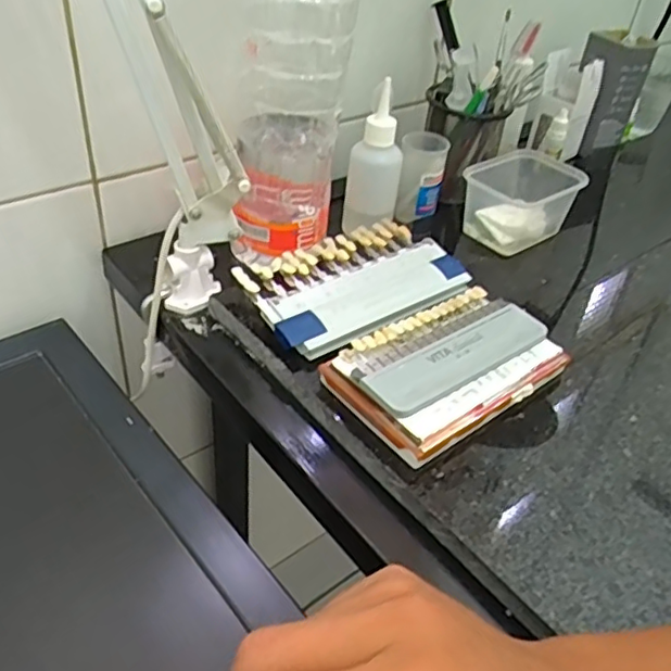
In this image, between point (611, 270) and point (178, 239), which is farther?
point (611, 270)

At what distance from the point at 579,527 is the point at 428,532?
0.282ft

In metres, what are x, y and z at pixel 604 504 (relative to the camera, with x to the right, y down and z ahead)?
(0.160, 0.101, 0.393)

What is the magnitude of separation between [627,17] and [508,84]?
0.474 m

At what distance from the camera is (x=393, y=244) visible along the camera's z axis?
22.00 inches

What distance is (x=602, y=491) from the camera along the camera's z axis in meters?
0.402

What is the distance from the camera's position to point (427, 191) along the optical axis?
64.4 cm

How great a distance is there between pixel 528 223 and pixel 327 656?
45.8 cm

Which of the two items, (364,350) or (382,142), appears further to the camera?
(382,142)

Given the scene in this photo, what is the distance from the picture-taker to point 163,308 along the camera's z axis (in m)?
0.523

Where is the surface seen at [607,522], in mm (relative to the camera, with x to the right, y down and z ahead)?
(158, 109, 382)

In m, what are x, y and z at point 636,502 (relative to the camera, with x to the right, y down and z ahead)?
(0.181, 0.100, 0.395)

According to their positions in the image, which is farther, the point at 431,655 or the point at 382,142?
the point at 382,142

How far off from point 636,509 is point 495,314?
0.534ft

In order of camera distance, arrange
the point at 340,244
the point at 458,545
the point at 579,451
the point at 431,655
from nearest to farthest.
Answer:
the point at 431,655 < the point at 458,545 < the point at 579,451 < the point at 340,244

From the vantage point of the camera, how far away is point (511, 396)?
17.29 inches

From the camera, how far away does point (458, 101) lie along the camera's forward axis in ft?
2.112

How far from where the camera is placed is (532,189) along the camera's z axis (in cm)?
65.8

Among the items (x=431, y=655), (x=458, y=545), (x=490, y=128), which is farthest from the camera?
(x=490, y=128)

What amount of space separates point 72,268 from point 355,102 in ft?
1.420

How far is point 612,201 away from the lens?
1.367 metres

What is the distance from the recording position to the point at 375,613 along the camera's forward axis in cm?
22.8

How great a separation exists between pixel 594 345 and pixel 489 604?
1.399 m
